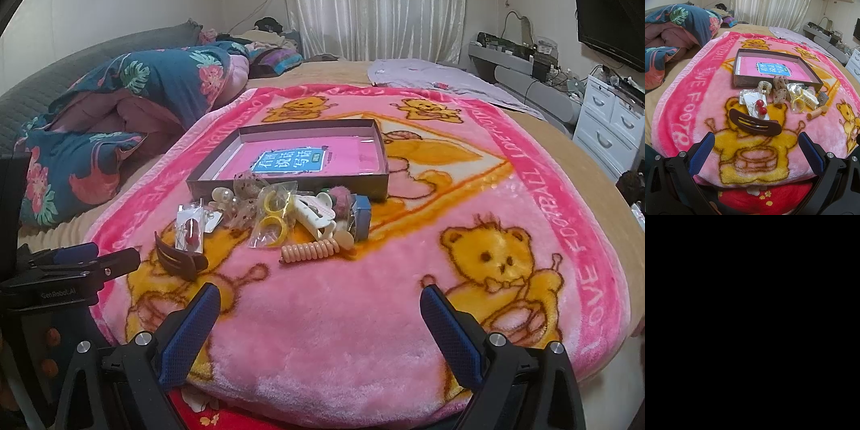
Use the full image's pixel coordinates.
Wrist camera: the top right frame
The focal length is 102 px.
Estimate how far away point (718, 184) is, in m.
0.155
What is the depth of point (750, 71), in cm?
33.6
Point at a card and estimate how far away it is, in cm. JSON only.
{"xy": [752, 101], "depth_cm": 21.6}
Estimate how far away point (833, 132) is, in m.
0.219
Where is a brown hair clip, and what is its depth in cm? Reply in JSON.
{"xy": [755, 125], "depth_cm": 18.8}
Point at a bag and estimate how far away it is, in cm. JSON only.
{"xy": [797, 100], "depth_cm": 24.6}
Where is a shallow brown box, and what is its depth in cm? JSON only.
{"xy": [739, 81], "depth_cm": 26.6}
